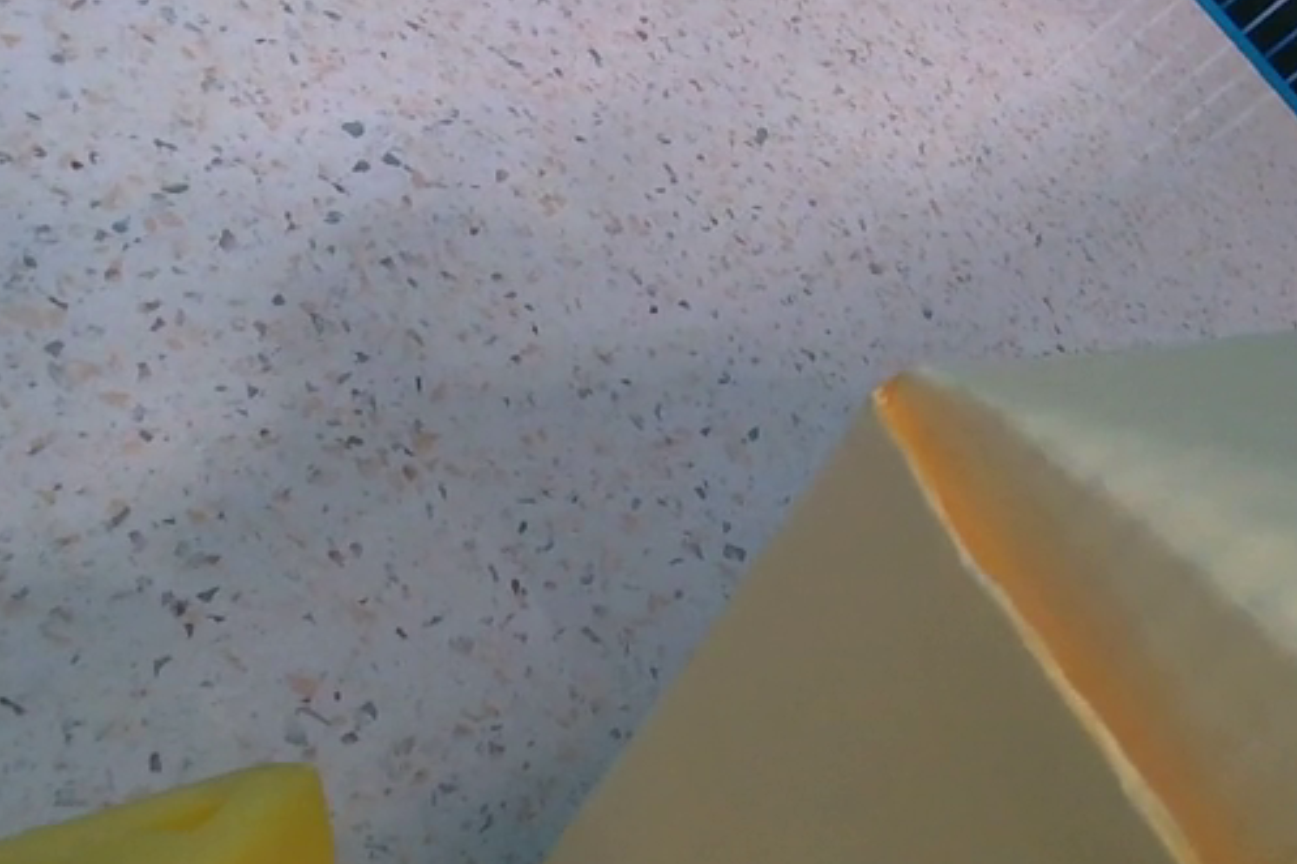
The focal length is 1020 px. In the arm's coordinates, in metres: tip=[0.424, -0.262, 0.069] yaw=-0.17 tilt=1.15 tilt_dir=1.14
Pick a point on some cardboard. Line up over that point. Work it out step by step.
Cardboard: pixel (1107, 630)
Where the gripper would land: (660, 820)
Gap right in the picture ≈ 0.003 m
Gap up in the picture ≈ 0.001 m
Picture right, in the arm's axes = (cos(yaw), sin(yaw)) = (cos(-0.17), sin(-0.17)) = (0.986, -0.169)
Picture up, in the arm's axes = (-sin(yaw), cos(yaw)) = (0.169, 0.986)
Move = gap right × picture right + gap up × picture up = 0.003 × (0.986, -0.169) + 0.001 × (0.169, 0.986) = (0.003, 0.000) m
Goal = tip + move = (0.424, -0.262) + (0.003, 0.000) = (0.427, -0.262) m
Length of the move = √(0.003² + 0.000²) = 0.003 m
Lined up to begin with (within 0.02 m)? 0.003 < 0.02, so yes
